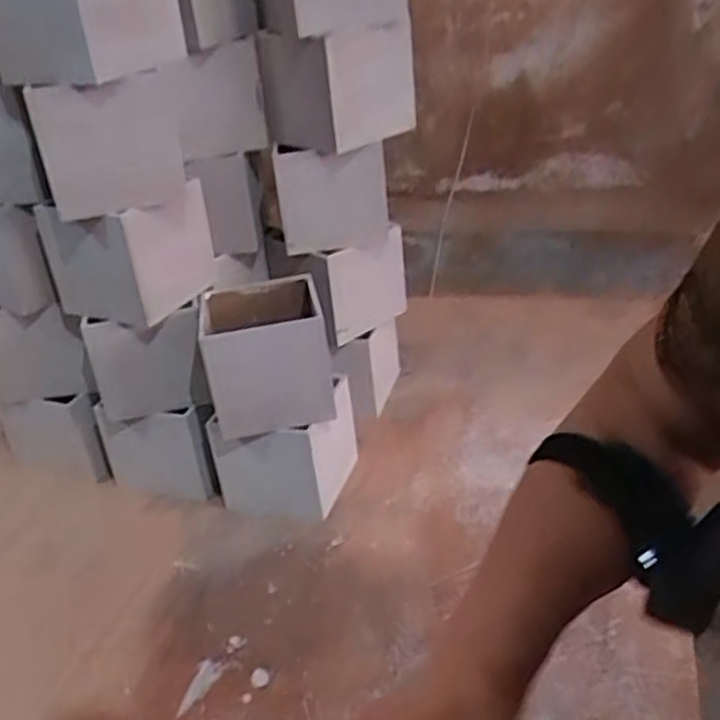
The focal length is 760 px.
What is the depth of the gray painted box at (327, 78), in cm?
74.9
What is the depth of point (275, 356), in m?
0.684
